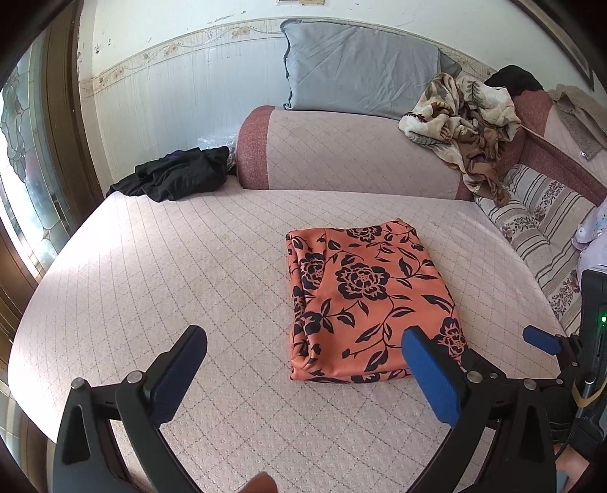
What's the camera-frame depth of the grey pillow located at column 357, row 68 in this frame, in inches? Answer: 22.4 inches.
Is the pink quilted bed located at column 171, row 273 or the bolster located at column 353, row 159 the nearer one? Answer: The pink quilted bed.
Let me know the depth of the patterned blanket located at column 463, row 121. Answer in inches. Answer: 21.6 inches.
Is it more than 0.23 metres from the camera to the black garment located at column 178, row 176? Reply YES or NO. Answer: YES.
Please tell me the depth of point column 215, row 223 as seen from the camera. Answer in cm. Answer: 50.4 centimetres.
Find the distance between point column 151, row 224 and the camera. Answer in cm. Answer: 49.7 centimetres.
